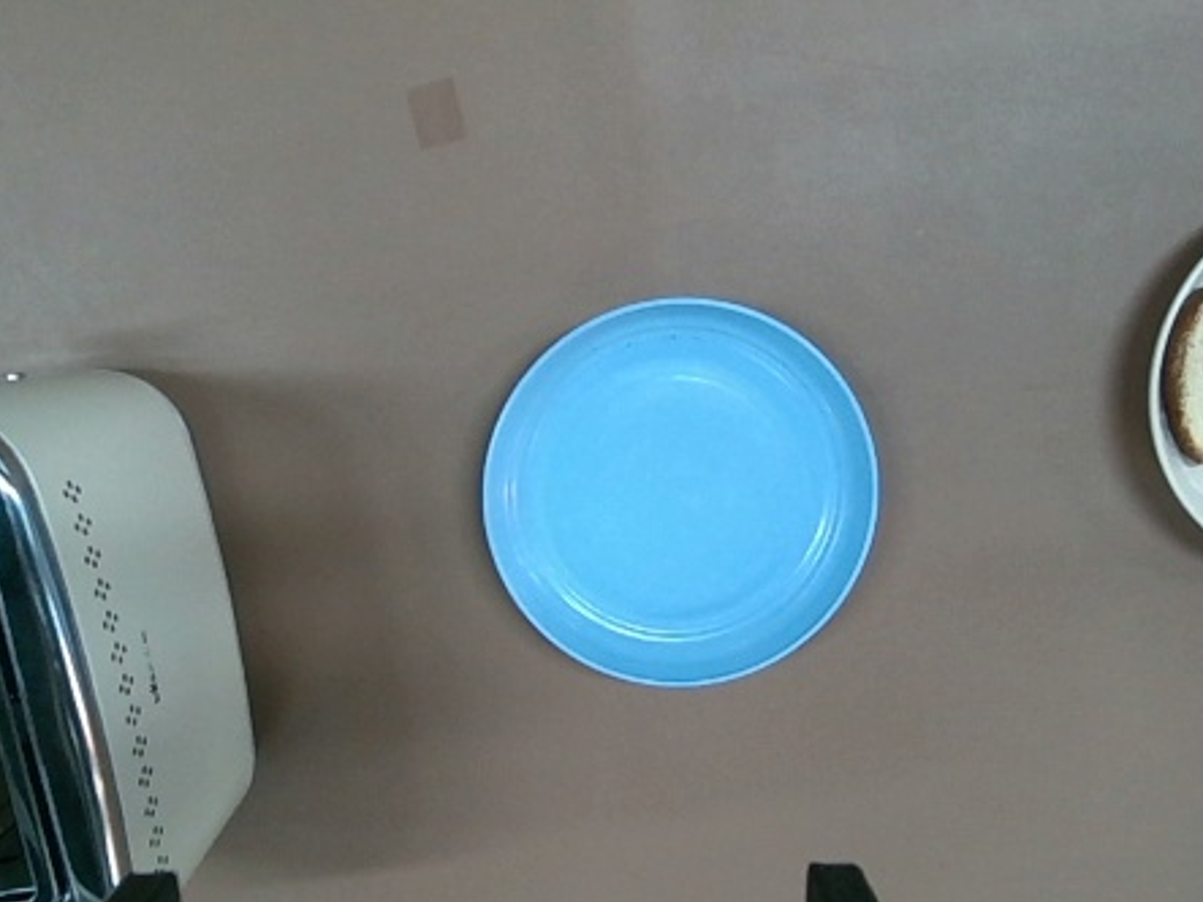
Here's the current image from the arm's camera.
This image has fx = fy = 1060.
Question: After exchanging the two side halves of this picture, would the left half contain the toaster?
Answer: no

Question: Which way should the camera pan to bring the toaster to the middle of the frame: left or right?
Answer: left

